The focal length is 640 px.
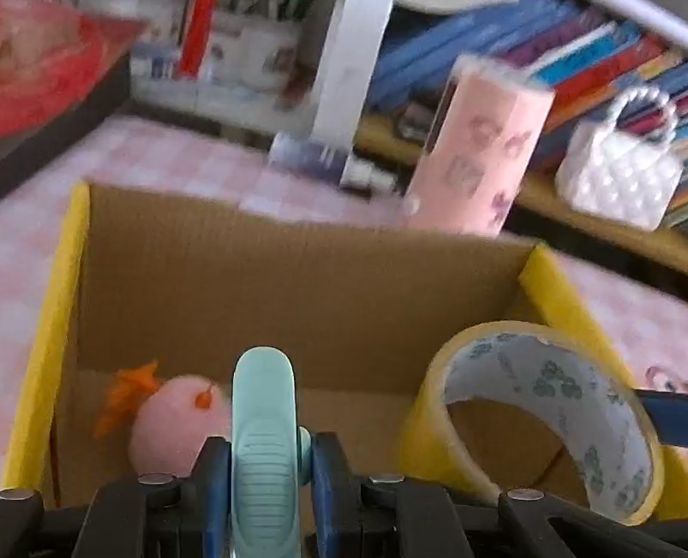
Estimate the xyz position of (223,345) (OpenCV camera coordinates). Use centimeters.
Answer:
(-6.3, 3.5, 33.2)

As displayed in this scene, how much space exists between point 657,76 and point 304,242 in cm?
50.6

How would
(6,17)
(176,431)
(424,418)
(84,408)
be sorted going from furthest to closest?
(6,17) > (84,408) > (176,431) > (424,418)

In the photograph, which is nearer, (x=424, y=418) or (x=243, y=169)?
(x=424, y=418)

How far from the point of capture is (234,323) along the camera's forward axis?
0.32 m

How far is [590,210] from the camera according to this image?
614mm

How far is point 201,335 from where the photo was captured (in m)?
0.33

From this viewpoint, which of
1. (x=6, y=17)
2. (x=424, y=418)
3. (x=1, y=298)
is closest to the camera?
(x=424, y=418)

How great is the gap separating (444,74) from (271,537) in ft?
1.96

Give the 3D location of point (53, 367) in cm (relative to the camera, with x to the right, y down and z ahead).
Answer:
(-9.5, 2.9, 19.3)

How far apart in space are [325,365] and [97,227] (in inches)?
5.88

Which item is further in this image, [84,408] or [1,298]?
[1,298]

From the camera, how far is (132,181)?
20.06 inches

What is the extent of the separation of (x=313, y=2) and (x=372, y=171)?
28.7 centimetres

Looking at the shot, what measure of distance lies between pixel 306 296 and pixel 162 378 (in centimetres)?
9.4

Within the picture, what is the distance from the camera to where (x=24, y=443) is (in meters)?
0.15

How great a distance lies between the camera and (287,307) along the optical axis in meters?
0.32

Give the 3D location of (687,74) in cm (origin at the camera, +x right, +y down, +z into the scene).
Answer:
(37.6, -22.1, 59.7)

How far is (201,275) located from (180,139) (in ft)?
1.09

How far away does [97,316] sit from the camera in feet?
0.99

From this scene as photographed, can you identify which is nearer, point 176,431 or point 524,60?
point 176,431

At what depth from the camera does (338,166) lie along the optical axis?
582 mm

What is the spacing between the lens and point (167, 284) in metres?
0.30
